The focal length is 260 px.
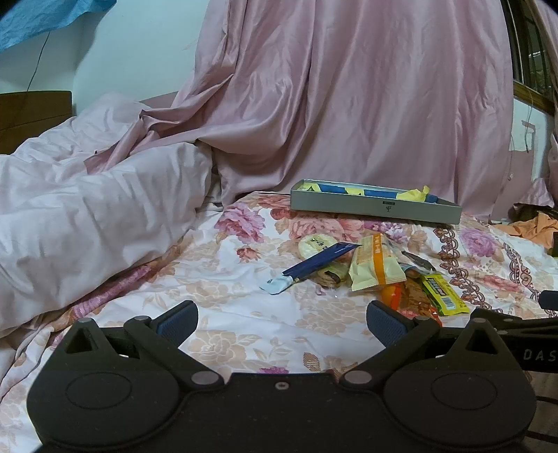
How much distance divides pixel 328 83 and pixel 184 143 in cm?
48.0

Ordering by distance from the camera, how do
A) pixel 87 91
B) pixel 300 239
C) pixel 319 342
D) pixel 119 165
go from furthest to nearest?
1. pixel 87 91
2. pixel 300 239
3. pixel 119 165
4. pixel 319 342

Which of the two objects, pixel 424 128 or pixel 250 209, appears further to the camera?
pixel 424 128

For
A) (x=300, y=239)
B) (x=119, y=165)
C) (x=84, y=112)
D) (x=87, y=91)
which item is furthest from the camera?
(x=87, y=91)

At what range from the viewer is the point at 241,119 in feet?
2.27

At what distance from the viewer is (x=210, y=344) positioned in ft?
0.93

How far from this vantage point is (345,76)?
0.76 metres

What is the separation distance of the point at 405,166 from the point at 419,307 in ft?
2.02

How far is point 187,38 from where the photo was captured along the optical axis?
0.81 meters

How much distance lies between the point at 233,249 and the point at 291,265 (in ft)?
0.40

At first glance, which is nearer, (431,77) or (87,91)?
(431,77)

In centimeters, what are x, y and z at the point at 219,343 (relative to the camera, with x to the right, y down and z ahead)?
(-7.2, 14.0, 28.6)

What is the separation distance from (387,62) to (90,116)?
0.97 metres

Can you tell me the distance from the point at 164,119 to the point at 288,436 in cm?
72.2

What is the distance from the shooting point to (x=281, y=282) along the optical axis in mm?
401

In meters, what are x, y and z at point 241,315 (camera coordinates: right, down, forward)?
(-0.049, 0.116, 0.326)

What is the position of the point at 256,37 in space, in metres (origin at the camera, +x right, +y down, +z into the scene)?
(-0.070, -0.576, 0.637)

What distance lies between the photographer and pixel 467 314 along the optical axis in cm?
30.3

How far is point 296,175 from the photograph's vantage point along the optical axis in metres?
0.84

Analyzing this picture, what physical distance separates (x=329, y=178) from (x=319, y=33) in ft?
1.57

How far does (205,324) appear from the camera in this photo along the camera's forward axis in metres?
0.31

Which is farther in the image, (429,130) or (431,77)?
(429,130)

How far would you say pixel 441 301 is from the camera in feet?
1.07
